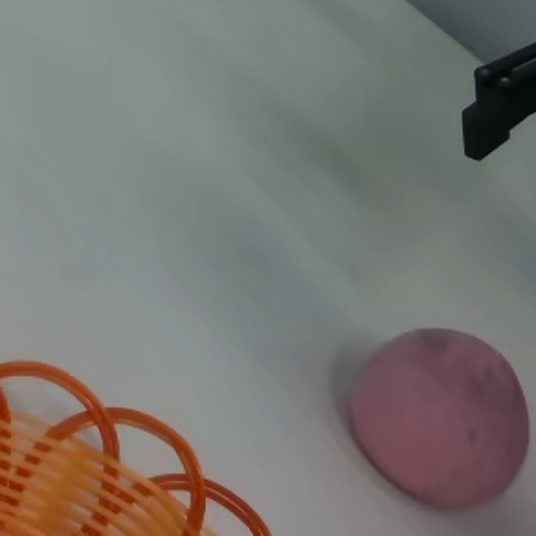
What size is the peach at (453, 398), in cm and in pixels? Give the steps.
True size ~ 6.2 cm
Endpoints: (393, 483), (491, 346)
Apparent size = sqrt((491 - 393)**2 + (483 - 346)**2) = 168 px
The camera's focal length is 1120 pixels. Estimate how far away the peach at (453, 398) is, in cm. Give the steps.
Distance = focal length * true size / apparent size = 1120 * 6.2 / 168 = 41.3 cm
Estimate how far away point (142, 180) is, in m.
0.476
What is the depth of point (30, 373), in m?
0.324
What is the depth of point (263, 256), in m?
0.481
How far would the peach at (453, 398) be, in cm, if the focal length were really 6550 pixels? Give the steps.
Distance = focal length * true size / apparent size = 6550 * 6.2 / 168 = 241.7 cm
